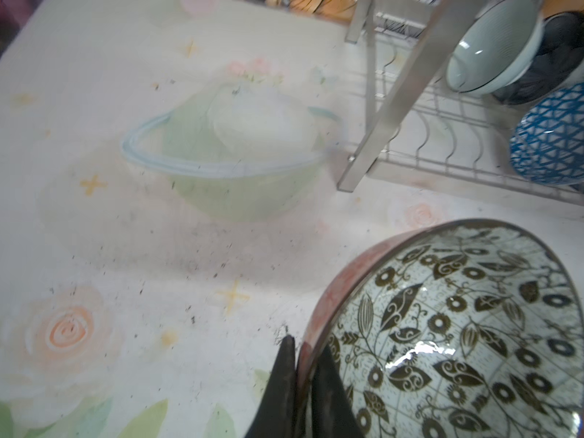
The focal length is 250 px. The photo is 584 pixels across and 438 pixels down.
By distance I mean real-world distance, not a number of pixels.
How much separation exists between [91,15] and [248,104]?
0.832 feet

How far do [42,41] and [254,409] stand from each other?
48.0 cm

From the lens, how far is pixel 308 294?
10.21 inches

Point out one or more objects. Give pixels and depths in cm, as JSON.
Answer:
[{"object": "frame-cropped leaf bowl", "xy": [456, 322], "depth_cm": 12.2}]

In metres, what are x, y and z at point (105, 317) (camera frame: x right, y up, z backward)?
(-0.167, -0.083, -0.234)

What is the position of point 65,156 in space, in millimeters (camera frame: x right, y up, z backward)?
(-245, 65, -279)

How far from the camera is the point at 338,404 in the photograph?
0.064 meters

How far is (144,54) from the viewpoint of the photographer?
0.339 m

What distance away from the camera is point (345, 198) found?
30.2 cm

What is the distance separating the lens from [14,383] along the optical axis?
213 millimetres

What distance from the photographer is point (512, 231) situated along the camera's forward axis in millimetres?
92

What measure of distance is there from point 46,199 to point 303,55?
0.363m

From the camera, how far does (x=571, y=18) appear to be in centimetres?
28.7

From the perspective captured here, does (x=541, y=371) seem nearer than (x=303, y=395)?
No

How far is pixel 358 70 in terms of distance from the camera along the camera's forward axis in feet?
1.245

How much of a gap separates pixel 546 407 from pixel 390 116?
0.182 meters

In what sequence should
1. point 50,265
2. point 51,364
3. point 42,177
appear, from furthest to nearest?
1. point 42,177
2. point 50,265
3. point 51,364

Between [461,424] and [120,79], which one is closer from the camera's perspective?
[461,424]
